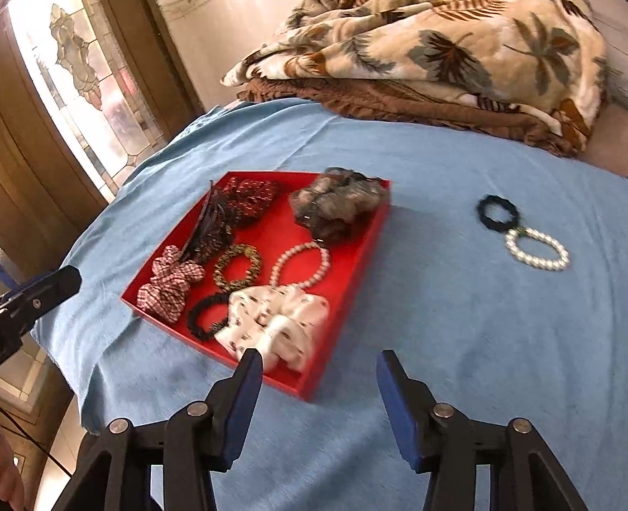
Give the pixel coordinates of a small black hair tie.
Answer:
(498, 212)

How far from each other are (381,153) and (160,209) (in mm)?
382

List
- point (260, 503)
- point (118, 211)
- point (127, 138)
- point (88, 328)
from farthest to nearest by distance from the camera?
point (127, 138)
point (118, 211)
point (88, 328)
point (260, 503)

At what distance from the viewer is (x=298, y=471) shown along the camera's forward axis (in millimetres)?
148

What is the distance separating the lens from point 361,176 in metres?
0.28

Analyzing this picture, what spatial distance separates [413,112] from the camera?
450 millimetres

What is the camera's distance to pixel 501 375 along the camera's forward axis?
161mm

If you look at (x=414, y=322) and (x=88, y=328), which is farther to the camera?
(x=88, y=328)

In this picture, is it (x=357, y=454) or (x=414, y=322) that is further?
(x=414, y=322)

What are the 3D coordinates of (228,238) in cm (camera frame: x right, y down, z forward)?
(-9.6, -2.0, 30.1)

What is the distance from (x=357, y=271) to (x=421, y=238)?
0.297 ft

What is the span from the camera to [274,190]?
0.34m

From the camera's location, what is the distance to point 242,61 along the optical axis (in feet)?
2.10

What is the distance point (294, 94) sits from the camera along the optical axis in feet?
1.97

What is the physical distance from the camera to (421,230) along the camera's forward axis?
0.28 m

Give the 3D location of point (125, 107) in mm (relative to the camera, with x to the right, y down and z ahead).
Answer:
(-717, -589, 775)

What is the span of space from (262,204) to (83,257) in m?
0.41

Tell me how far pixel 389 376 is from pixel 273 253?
214mm
